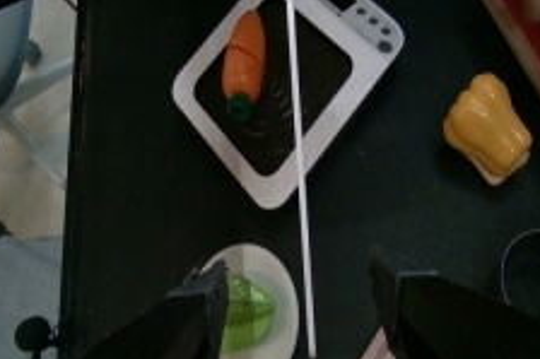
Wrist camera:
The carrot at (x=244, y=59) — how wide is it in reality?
3.1 cm

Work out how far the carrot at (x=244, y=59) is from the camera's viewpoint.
29.8 cm

